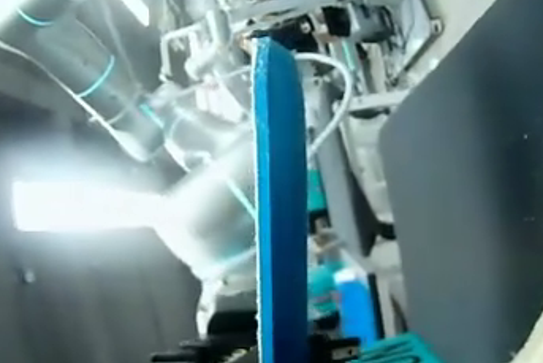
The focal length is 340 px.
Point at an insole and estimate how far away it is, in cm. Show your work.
Location: (279, 238)
Endpoints: (258, 319), (307, 318)
Size in pixels = sqrt((307 - 258)**2 + (319 - 318)**2) = 49 px
True size ~ 1.2 cm
Distance = focal length * true size / size in pixels = 340 * 1.2 / 49 = 8.3 cm
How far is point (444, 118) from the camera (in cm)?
32.8
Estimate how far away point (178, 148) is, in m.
0.492
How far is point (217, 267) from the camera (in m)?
0.361
